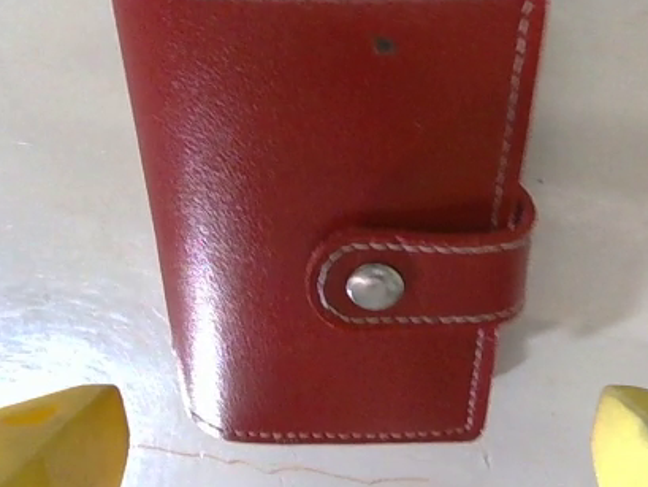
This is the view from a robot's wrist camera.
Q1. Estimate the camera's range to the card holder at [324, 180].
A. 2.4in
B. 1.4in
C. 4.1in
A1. C. 4.1in

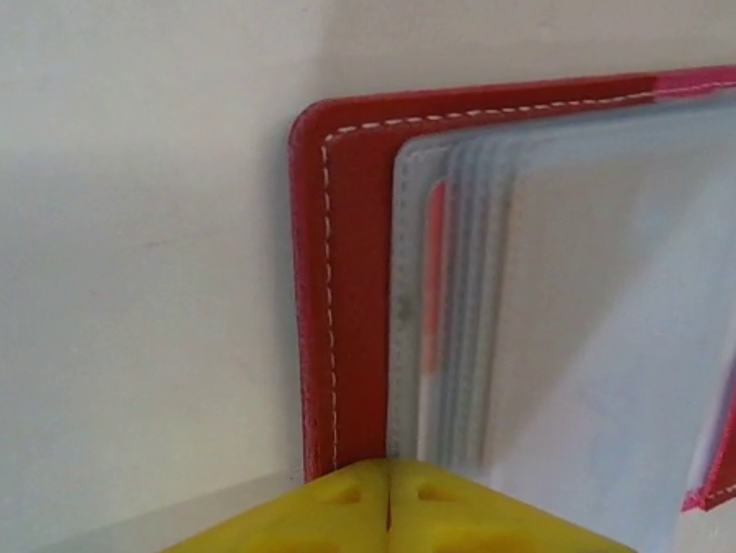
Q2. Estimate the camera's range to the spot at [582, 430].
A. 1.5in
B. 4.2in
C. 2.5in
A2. B. 4.2in

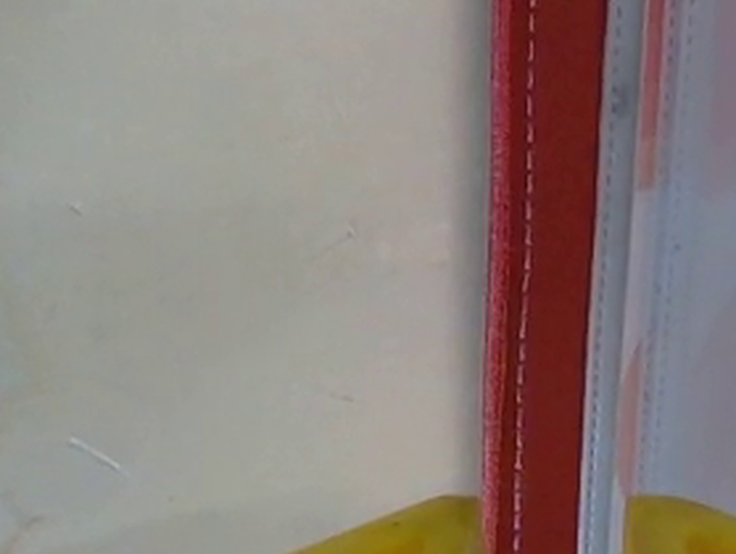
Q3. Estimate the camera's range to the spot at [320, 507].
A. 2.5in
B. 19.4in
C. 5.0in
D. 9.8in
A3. C. 5.0in

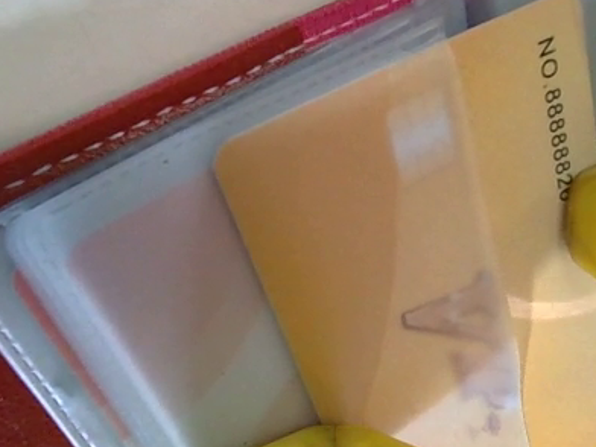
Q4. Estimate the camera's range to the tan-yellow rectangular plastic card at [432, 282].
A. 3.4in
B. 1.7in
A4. A. 3.4in

